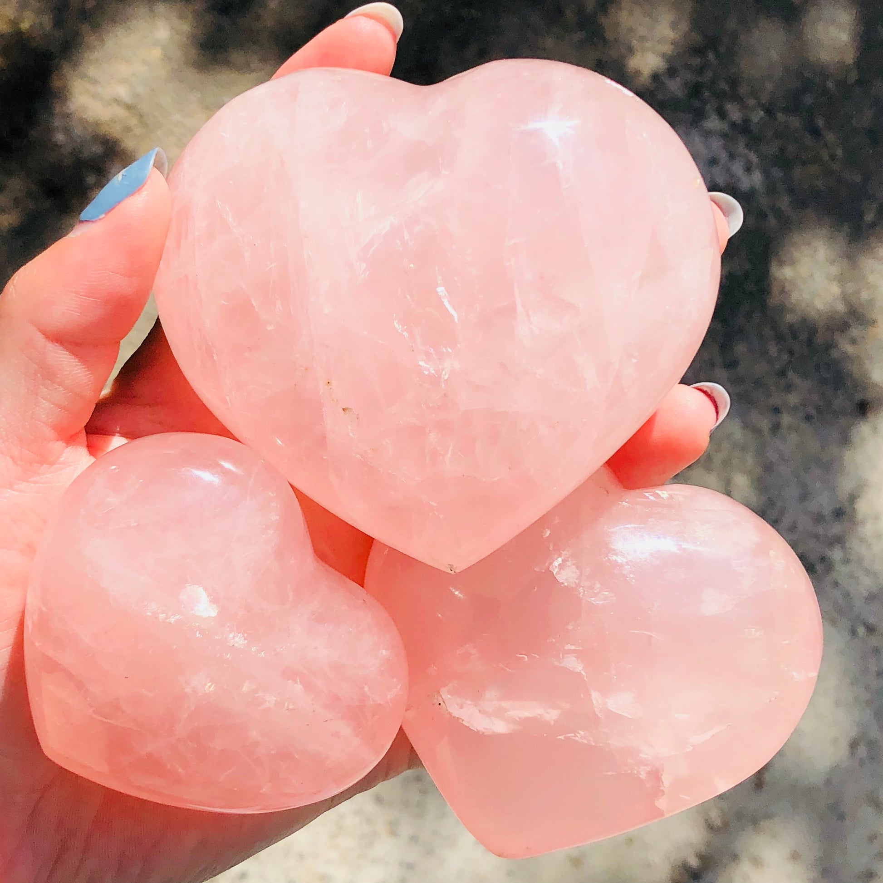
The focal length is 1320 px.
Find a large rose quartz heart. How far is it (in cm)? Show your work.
Location: (438, 291)
Opposite edges: (160, 304), (716, 277)
Apparent span = sqrt((716 - 160)**2 + (304 - 277)**2) = 557 px
Physical span ~ 9.4 cm
Distance from the camera = focal length * physical span / apparent span = 1320 * 9.4 / 557 = 22.3 cm
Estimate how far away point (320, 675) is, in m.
0.229
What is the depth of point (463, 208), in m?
0.221
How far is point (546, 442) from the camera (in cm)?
22.3
